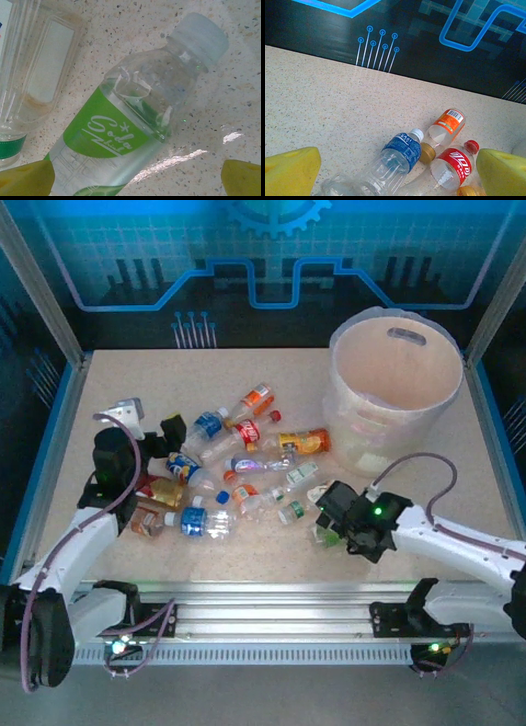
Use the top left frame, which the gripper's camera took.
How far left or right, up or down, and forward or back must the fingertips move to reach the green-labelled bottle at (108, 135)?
0.6 inches left, 0.6 inches up, 0.4 inches forward.
